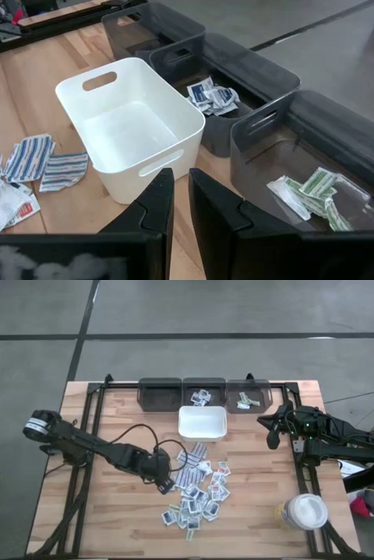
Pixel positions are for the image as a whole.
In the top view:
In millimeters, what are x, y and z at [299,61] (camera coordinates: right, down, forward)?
(931, -663, 2205)

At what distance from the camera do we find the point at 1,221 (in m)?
0.28

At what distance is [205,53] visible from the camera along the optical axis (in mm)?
461

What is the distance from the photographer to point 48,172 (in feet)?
1.09

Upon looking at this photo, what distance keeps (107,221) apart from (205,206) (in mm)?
243

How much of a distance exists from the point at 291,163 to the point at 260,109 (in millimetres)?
97

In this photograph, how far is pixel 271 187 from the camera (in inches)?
12.46

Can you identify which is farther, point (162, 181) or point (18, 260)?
point (162, 181)

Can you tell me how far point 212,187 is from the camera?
8.6 centimetres

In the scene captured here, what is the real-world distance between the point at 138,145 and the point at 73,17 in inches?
20.63

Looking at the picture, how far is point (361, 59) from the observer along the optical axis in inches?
87.18

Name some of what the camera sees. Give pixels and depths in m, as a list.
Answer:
- white tray (101,98): 0.396 m
- wooden worktop (7,85): 0.479 m

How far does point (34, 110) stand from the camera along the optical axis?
0.43 meters

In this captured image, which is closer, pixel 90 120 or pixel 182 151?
pixel 182 151

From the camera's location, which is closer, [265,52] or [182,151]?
[182,151]

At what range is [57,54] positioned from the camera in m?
0.56

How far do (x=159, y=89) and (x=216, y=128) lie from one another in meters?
0.11

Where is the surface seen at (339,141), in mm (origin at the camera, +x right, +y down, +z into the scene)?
(186, 1, 327)
